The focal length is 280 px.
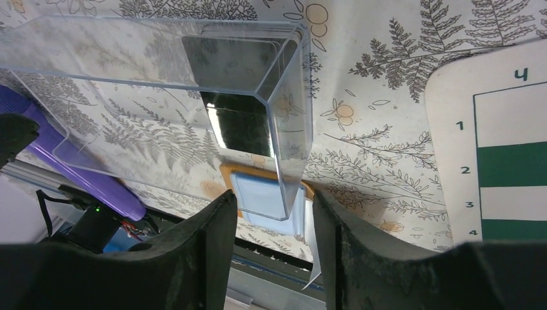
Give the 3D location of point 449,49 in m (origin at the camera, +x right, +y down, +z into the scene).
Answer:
(0.079, -0.049, 0.126)

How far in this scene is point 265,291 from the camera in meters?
0.586

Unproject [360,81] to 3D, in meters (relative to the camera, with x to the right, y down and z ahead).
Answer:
(0.046, -0.042, 0.153)

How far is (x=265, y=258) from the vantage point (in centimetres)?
42.9

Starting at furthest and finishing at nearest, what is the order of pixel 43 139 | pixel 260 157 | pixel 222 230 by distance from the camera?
1. pixel 43 139
2. pixel 260 157
3. pixel 222 230

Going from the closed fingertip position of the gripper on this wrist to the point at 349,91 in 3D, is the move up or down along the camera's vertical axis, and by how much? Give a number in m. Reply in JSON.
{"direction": "up", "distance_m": 0.057}

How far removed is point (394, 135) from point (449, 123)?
3.1cm

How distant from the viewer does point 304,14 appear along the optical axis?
0.136 metres

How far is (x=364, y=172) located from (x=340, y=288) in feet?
0.439

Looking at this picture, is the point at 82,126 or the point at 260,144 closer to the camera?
the point at 260,144

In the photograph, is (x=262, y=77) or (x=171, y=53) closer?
(x=262, y=77)

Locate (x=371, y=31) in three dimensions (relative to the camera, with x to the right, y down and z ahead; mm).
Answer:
(45, -60, 131)

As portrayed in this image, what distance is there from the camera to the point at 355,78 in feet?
0.500

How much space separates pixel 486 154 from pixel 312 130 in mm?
103

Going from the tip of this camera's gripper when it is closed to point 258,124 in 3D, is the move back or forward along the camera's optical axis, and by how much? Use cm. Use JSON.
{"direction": "forward", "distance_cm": 2.4}

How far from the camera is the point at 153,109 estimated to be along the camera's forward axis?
236 mm

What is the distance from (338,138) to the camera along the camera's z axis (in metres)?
0.191

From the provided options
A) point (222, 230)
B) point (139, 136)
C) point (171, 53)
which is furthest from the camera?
point (139, 136)

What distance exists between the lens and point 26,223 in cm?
67.6

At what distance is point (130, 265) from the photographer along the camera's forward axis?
45mm

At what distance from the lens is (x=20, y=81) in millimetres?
277

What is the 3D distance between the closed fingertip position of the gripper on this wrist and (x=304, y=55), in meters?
0.076

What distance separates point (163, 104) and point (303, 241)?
22.0cm

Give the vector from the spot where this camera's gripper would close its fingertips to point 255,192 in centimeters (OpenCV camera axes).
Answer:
(-1.9, 1.4, 11.4)

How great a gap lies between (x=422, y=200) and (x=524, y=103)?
0.320 ft

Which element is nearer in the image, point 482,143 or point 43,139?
point 482,143

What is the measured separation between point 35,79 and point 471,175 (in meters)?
0.377
